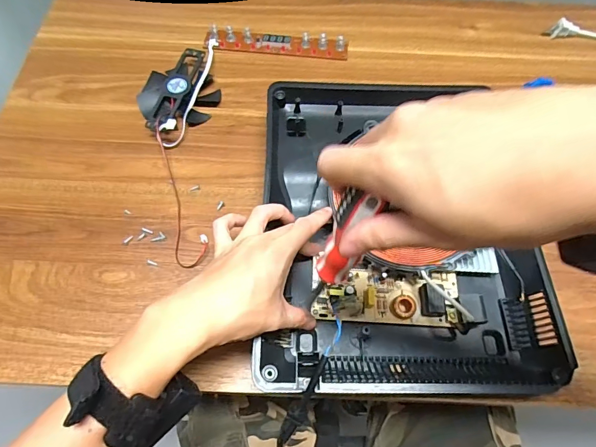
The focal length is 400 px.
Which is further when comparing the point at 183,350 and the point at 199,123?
the point at 199,123

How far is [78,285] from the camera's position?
1.356ft

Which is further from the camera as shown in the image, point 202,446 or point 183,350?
point 202,446

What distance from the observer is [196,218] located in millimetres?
452

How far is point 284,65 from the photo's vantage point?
0.566 m

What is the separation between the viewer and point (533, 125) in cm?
15.2

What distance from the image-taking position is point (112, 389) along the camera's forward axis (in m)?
0.258

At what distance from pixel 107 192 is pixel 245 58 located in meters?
0.269

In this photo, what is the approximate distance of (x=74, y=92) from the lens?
1.742 ft

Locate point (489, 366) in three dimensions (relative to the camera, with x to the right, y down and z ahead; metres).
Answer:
(0.179, 0.134, 0.370)

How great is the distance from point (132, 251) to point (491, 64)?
54.8 centimetres

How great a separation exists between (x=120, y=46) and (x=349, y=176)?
0.526 meters

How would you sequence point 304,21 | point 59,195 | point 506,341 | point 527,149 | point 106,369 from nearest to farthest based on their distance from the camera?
point 527,149 → point 106,369 → point 506,341 → point 59,195 → point 304,21

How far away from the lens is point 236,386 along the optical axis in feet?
1.227

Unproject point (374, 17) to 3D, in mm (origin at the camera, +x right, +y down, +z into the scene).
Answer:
(120, -324, 622)

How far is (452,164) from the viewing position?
0.534 ft

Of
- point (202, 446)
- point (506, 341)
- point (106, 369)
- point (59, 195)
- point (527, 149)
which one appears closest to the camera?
point (527, 149)

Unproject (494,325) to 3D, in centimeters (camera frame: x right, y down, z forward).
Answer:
(19.3, 10.0, 39.0)

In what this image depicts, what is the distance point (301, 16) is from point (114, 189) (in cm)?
38.3

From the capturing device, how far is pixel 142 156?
0.488m

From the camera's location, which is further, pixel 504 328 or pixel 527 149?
pixel 504 328

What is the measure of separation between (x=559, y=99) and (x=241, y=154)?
0.384 meters

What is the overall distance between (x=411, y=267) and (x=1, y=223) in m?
0.444
